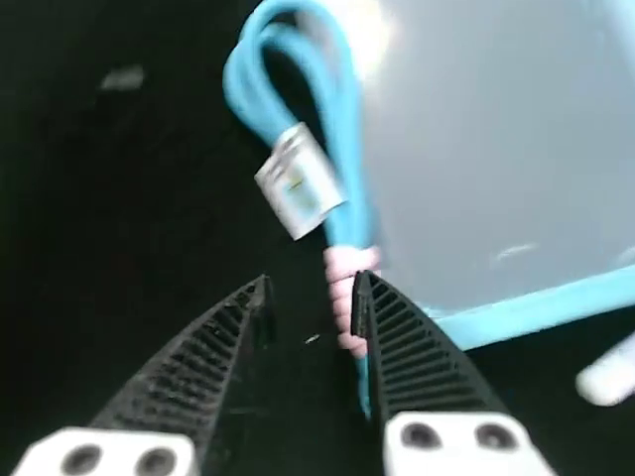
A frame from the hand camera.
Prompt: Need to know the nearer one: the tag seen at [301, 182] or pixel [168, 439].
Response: pixel [168, 439]

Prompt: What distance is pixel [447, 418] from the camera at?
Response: 8 centimetres

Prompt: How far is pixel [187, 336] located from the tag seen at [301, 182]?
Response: 7 centimetres

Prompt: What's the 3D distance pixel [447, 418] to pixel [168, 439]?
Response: 5 centimetres

